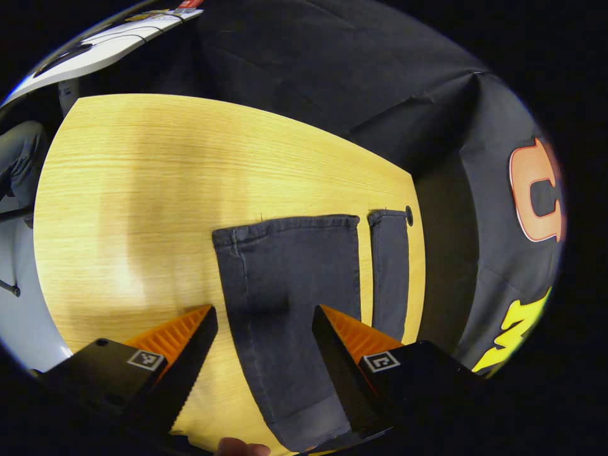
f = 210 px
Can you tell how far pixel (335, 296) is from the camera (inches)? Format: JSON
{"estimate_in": 9}
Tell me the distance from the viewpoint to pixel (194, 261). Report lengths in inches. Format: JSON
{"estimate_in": 6}
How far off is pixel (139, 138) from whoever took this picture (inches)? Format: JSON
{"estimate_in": 5}
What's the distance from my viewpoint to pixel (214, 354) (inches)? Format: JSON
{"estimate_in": 5}
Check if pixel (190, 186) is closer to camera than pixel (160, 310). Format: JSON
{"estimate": false}
